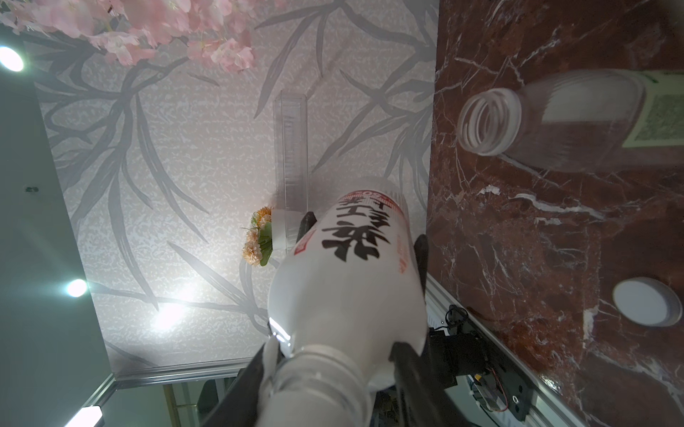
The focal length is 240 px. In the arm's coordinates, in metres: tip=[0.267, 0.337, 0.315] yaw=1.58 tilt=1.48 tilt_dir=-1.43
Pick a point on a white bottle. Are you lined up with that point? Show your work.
White bottle: pixel (345, 297)
Where the gripper would land if it went straight down: (420, 344)
Error right in the picture ≈ -0.006 m
Error up in the picture ≈ 0.023 m
Picture right, in the arm's axes = (cos(yaw), sin(yaw)) = (cos(1.58), sin(1.58)) = (-0.009, 1.000)
Picture up, in the arm's axes = (-sin(yaw), cos(yaw)) = (-1.000, -0.009)
Move = error right · picture right + error up · picture up = -0.006 · (-0.009, 1.000) + 0.023 · (-1.000, -0.009) = (-0.023, -0.006) m
New position = tip + move = (0.267, 0.337) + (-0.023, -0.006) = (0.244, 0.331) m
Distance to move = √((-0.023)² + (-0.006)²) = 0.024 m
Lined up (within 0.02 m)? 0.024 ≥ 0.02, so no
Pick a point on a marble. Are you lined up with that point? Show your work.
Marble: pixel (538, 237)
Where the gripper would land if it went straight down: (420, 344)
Error right in the picture ≈ -0.185 m (measured in the arm's xy plane; from this camera angle, the point appears right of the landing spot)
Error up in the picture ≈ -0.115 m (measured in the arm's xy plane; from this camera angle, the point appears above the landing spot)
Picture right, in the arm's axes = (cos(yaw), sin(yaw)) = (cos(1.58), sin(1.58)) = (-0.009, 1.000)
Picture up, in the arm's axes = (-sin(yaw), cos(yaw)) = (-1.000, -0.009)
Move = error right · picture right + error up · picture up = -0.185 · (-0.009, 1.000) + (-0.115) · (-1.000, -0.009) = (0.117, -0.184) m
New position = tip + move = (0.267, 0.337) + (0.117, -0.184) = (0.384, 0.153) m
Distance to move = √(0.117² + (-0.184)²) = 0.218 m
Lined up (within 0.02 m)? 0.218 ≥ 0.02, so no
